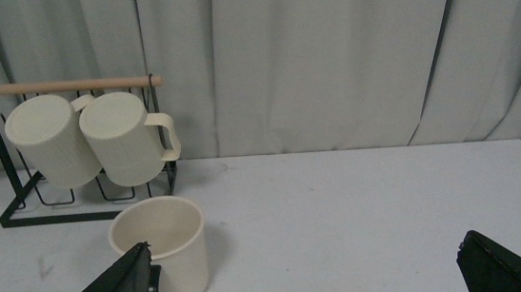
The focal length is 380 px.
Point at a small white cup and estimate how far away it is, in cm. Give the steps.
Position in the image: (168, 222)
Edges: (135, 204), (206, 286)
Apparent size = sqrt((206 - 135)**2 + (286 - 204)**2) = 108 px
Actual size ~ 11.7 cm
Distance from the camera = focal length * actual size / apparent size = 380 * 11.7 / 108 = 41.2 cm
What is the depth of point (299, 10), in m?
0.52
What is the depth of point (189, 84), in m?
0.57
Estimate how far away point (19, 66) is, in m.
0.54
